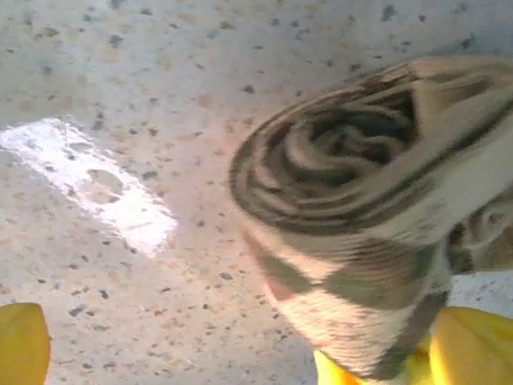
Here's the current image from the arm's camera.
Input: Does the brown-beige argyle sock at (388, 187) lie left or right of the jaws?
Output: Right for the brown-beige argyle sock at (388, 187).
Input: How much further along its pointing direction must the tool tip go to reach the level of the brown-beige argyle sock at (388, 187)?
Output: Still 0.018m.
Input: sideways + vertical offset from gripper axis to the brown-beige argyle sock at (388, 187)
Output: Shift 0.029m to the right and 0.020m up.
